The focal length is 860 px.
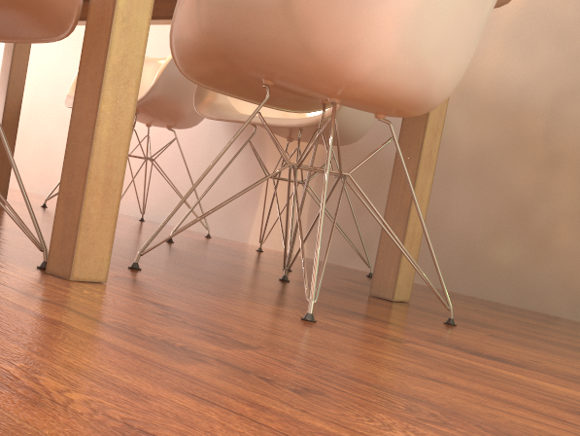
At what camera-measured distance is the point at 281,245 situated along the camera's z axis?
11.2ft

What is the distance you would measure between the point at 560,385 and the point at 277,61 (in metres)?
0.79

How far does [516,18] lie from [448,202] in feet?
2.10

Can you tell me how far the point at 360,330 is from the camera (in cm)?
147

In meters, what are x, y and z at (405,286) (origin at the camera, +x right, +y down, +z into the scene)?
(0.29, 0.17, 2.16)

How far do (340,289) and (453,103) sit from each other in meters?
1.06

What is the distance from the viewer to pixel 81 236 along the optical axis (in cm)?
142

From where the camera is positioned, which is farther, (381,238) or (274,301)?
(381,238)

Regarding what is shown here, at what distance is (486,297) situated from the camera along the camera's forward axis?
2812 millimetres

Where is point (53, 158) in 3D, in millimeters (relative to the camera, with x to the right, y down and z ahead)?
(-1254, -316, 4550)

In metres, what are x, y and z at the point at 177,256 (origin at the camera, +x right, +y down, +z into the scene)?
(-0.30, 0.10, 2.29)

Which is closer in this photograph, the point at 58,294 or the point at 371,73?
the point at 58,294

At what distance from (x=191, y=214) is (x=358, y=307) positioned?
204 cm

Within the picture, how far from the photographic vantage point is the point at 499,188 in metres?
2.83

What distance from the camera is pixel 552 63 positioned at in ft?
9.05

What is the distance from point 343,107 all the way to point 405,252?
0.82 m

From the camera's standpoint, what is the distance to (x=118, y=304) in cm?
126

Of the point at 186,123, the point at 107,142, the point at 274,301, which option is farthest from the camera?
the point at 186,123

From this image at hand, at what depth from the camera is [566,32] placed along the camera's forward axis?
2.74m

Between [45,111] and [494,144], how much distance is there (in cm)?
271

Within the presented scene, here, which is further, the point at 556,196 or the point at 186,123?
the point at 186,123

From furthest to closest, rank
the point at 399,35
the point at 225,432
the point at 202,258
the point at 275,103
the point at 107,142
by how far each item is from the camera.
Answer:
the point at 202,258
the point at 275,103
the point at 399,35
the point at 107,142
the point at 225,432

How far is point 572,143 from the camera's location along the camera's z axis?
106 inches
